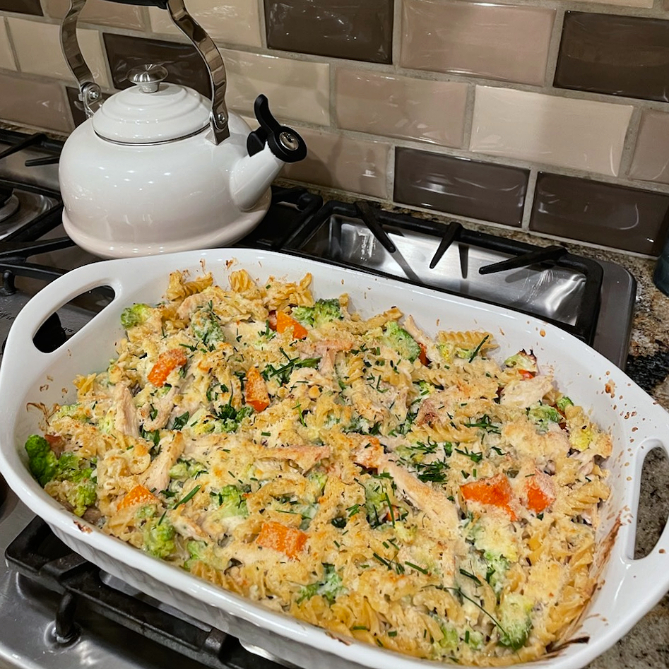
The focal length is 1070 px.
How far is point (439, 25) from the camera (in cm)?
76.7
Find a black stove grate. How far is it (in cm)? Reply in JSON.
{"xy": [464, 239], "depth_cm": 79.8}
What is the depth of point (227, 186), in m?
0.756
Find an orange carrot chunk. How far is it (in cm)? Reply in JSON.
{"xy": [491, 493], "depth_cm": 59.5}
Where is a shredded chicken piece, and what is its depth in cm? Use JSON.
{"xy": [163, 463], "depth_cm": 61.8}
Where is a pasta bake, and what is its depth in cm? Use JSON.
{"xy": [339, 469], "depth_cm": 61.7}
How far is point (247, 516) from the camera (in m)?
0.593
